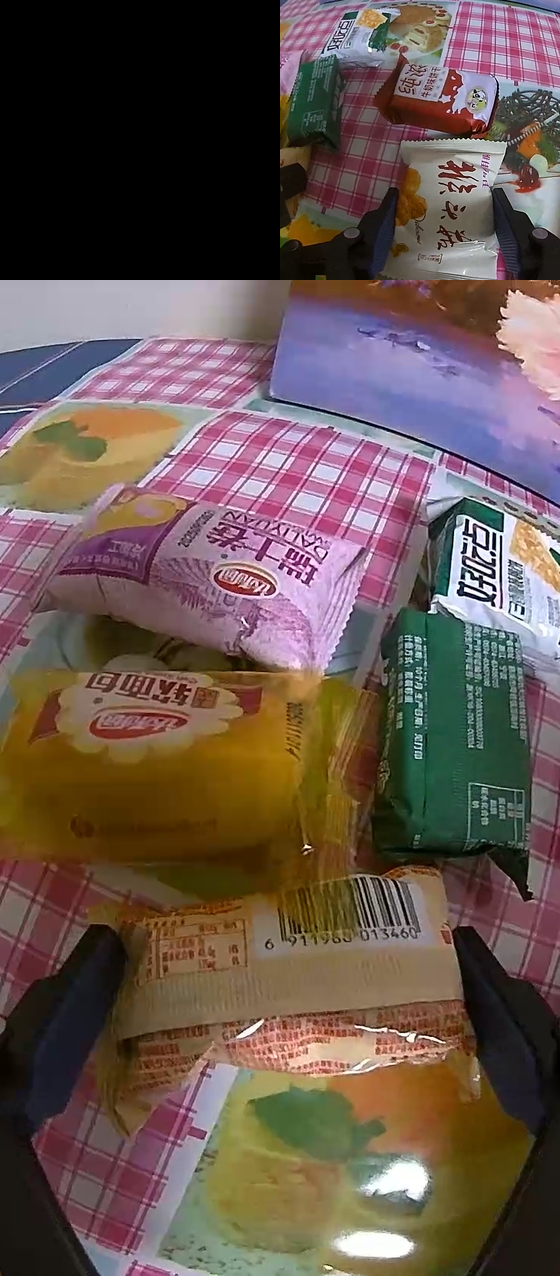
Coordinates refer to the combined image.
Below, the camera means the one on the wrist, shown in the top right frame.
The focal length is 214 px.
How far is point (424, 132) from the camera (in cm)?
15.1
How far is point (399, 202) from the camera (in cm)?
10.8
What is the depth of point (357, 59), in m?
0.17
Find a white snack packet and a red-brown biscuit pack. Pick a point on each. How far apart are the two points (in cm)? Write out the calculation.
White snack packet: at (452, 218), depth ≈ 10.5 cm
Red-brown biscuit pack: at (443, 100), depth ≈ 13.3 cm
Difference across the image ≈ 6.5 cm
Depth difference = 13.3 - 10.5 = 2.8 cm
Total distance = √(difference across the image² + depth difference²) = √(6.5² + 2.8²) = 7.1 cm
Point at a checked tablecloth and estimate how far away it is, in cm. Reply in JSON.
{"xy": [512, 37], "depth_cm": 19.3}
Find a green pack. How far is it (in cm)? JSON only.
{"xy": [316, 103], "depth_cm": 13.7}
